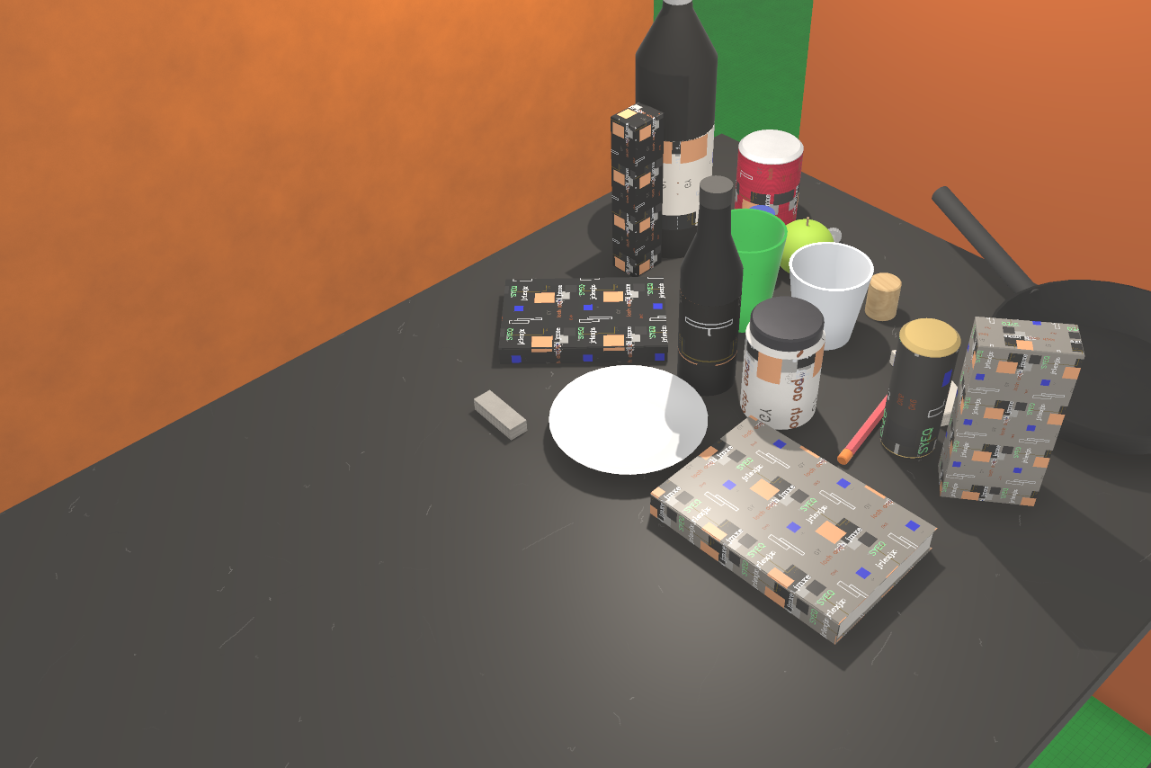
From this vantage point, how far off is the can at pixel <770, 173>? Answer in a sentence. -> In this image, the depth of the can at pixel <770, 173> is roughly 130.4 cm.
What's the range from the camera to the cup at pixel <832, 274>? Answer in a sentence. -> The range from the camera to the cup at pixel <832, 274> is 122.6 cm.
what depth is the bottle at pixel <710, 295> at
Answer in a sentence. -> The distance from the camera to the bottle at pixel <710, 295> is 108.3 cm.
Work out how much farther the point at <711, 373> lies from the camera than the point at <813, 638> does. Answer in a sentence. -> From the viewpoint, the point at <711, 373> is farther than the point at <813, 638> by approximately 20.4 cm.
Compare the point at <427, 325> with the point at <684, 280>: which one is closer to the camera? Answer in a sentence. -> Of the two, the point at <427, 325> and the point at <684, 280>, the one nearest the camera is the point at <684, 280>.
